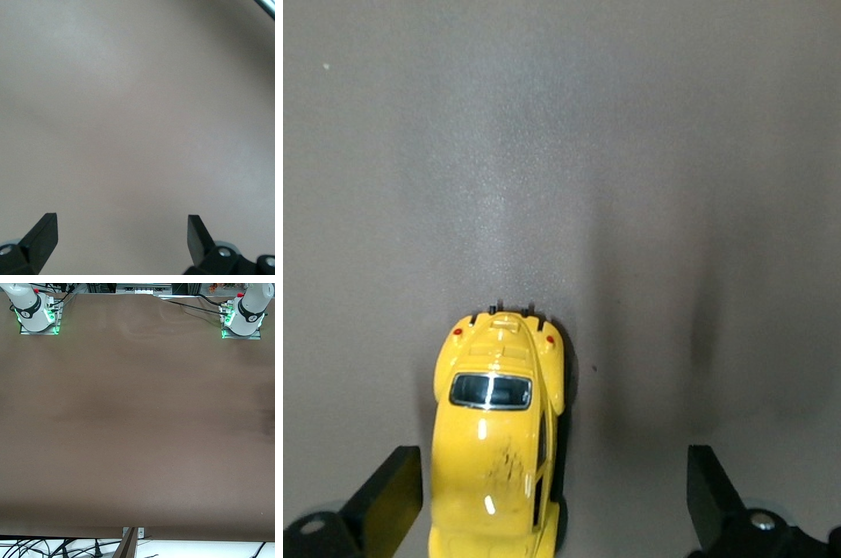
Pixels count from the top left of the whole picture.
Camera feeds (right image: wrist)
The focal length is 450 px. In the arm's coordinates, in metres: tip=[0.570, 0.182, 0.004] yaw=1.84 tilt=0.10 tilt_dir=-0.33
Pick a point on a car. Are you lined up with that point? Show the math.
Car: at (496, 435)
Going straight down, the gripper lands at: (556, 454)
Error right in the image: about -0.013 m
Error up in the image: about 0.023 m
Image right, in the arm's axes = (cos(yaw), sin(yaw)) = (cos(1.84), sin(1.84)) = (-0.266, 0.964)
Image up, in the arm's axes = (-sin(yaw), cos(yaw)) = (-0.964, -0.266)
Move = error right * image right + error up * image up = -0.013 * (-0.266, 0.964) + 0.023 * (-0.964, -0.266) = (-0.019, -0.019) m
New position = tip + move = (0.570, 0.182) + (-0.019, -0.019) = (0.551, 0.163) m
Length of the move = sqrt((-0.019)^2 + (-0.019)^2) = 0.027 m
Lined up (within 0.02 m)? 0.027 >= 0.02, so no
